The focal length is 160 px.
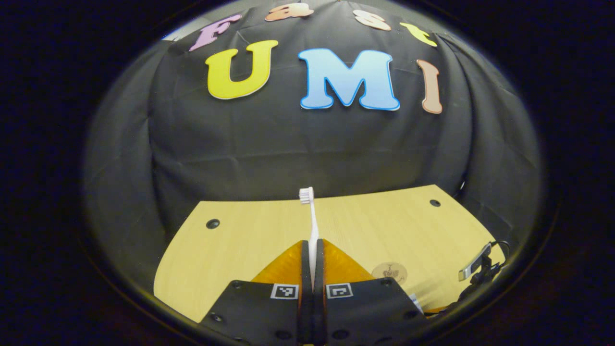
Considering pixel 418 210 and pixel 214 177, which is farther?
pixel 214 177

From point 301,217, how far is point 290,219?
0.038 meters

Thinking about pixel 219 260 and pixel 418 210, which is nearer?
pixel 219 260

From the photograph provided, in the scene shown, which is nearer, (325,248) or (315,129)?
(325,248)

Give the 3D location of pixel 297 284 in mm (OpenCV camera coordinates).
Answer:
(-6, 75, 69)

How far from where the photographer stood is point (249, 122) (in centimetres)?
54.1

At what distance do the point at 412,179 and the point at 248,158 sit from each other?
2.527 feet

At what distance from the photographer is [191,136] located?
53.6 centimetres

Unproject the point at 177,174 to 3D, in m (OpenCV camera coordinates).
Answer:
(-0.703, -0.004, 0.593)

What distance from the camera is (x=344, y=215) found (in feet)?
1.633

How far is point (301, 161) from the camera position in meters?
0.599

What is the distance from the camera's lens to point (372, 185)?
2.075ft

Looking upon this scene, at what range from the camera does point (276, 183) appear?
632 mm

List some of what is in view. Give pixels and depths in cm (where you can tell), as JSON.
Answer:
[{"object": "toothbrush", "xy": [314, 229]}, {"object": "coaster", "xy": [390, 272], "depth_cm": 26.1}]

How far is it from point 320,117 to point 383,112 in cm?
25.8

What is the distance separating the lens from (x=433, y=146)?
55.3cm

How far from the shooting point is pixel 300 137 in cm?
56.6

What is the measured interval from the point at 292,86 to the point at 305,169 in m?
0.385
